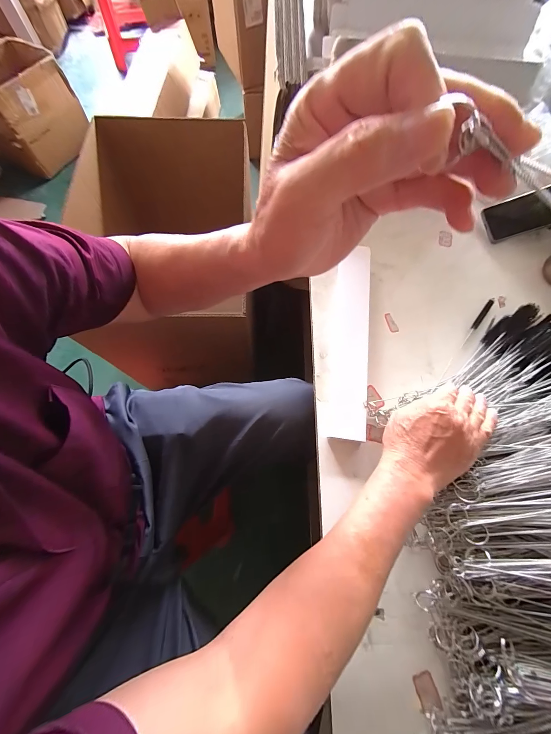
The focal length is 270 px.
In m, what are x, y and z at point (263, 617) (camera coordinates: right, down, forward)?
(-0.010, 0.212, 0.231)

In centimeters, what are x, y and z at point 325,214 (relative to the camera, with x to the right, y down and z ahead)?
(2.4, -7.4, 13.3)

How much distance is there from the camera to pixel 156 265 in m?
0.280

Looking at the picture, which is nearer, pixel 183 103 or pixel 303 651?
pixel 303 651

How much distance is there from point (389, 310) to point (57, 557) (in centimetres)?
50.8

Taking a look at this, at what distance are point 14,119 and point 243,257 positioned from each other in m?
1.948

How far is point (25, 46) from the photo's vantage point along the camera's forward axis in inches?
50.06

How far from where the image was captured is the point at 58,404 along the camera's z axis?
0.779ft

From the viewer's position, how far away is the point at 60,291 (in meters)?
0.224

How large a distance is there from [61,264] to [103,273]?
0.122ft

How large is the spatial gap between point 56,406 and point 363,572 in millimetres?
302

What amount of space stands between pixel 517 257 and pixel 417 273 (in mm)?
194

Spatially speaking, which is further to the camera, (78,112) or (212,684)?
(78,112)

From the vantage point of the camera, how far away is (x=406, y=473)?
0.286 meters

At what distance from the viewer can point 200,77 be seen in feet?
4.821

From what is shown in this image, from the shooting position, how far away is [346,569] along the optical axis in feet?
0.789

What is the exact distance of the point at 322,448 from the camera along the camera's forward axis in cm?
39.1

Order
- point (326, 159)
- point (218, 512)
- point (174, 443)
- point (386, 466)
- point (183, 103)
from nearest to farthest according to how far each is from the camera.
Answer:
point (326, 159) < point (386, 466) < point (174, 443) < point (218, 512) < point (183, 103)

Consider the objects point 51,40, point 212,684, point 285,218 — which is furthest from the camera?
point 51,40

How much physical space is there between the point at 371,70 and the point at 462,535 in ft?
1.291

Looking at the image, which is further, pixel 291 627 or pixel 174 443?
pixel 174 443

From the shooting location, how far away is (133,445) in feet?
1.297

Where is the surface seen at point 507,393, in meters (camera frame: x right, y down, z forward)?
(0.312, 0.036, 0.369)
